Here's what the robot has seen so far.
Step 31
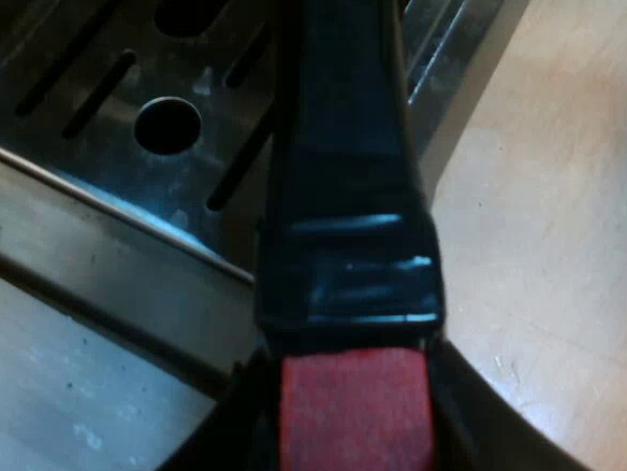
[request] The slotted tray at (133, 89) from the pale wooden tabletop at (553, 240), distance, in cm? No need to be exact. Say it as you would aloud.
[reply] Fifteen centimetres.
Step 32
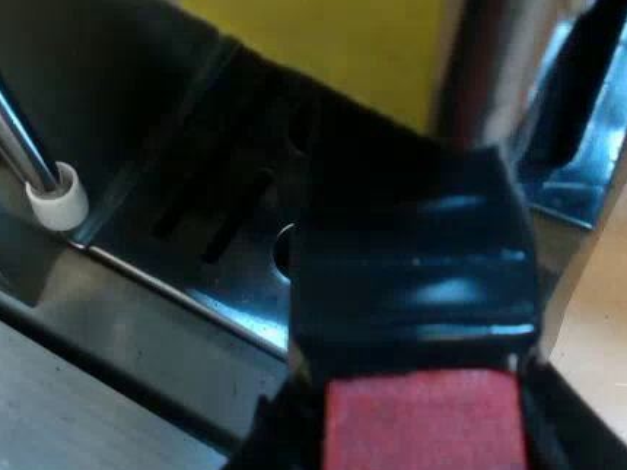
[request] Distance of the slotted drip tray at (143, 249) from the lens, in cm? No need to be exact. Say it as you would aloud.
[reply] Twenty-six centimetres.
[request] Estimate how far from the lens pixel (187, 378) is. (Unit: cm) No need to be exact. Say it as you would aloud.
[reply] Twenty-five centimetres.
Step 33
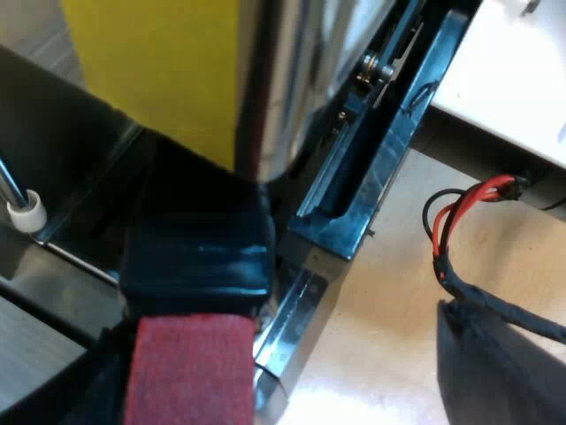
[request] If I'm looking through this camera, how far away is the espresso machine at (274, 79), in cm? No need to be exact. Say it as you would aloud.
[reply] Five centimetres.
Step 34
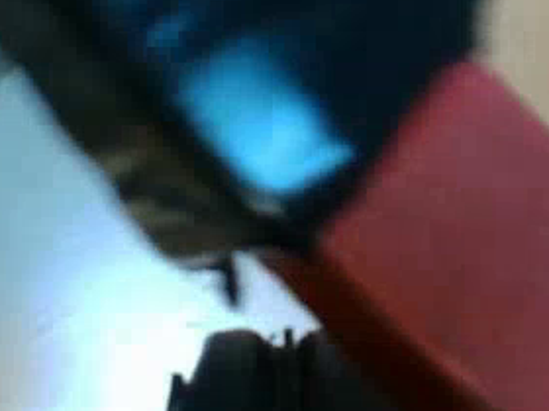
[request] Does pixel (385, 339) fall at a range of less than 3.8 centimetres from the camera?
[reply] No.
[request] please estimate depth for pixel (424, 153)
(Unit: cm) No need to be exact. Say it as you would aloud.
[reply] Nine centimetres.
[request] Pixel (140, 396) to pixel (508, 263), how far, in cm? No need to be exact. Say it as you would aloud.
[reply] Nineteen centimetres.
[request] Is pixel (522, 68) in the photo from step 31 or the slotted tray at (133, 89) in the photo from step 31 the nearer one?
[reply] The slotted tray at (133, 89) in the photo from step 31.
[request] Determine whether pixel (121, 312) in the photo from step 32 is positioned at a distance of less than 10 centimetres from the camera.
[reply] No.
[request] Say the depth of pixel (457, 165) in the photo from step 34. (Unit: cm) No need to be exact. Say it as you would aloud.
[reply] Nine centimetres.
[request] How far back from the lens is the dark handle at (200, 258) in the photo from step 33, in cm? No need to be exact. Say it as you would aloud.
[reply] Nine centimetres.
